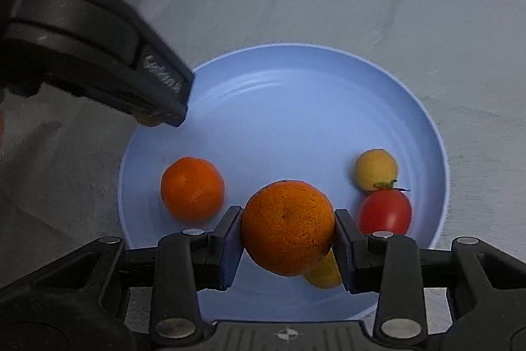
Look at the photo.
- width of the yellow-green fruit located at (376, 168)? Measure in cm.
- Approx. 2.5 centimeters.
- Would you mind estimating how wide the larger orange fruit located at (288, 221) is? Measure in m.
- Approx. 0.030 meters.
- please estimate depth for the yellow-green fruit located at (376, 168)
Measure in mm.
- Approx. 213 millimeters.
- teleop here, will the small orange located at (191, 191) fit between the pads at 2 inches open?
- Yes.
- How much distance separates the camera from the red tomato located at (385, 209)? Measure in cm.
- Approx. 19.5 centimeters.
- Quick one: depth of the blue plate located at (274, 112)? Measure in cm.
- Approx. 26.1 centimeters.
